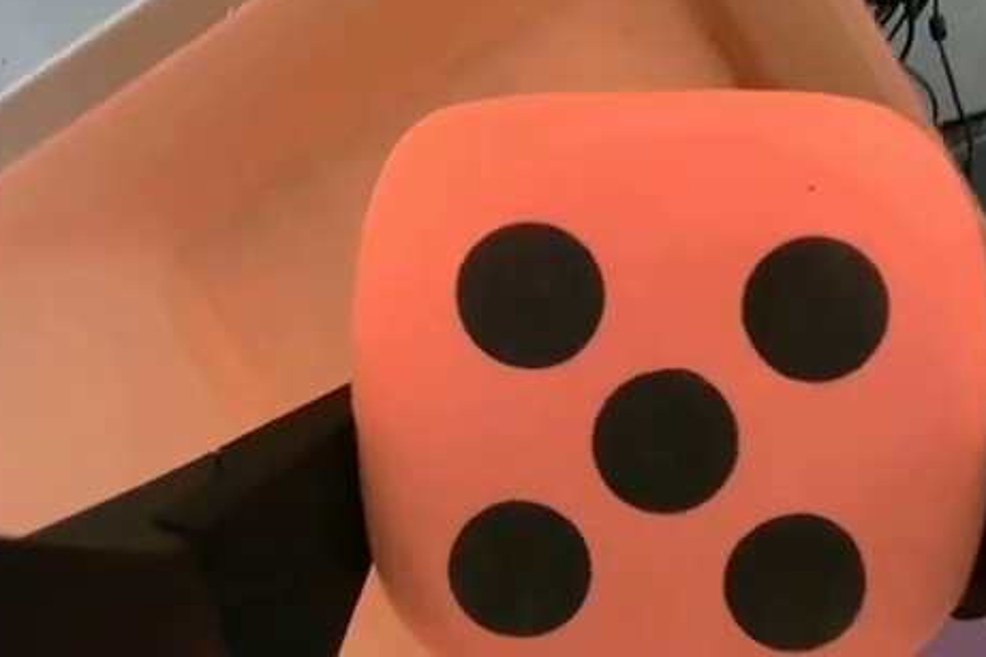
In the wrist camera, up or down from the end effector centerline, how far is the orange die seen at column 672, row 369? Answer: Up 19 mm
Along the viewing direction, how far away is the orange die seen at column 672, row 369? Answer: Around 78 mm
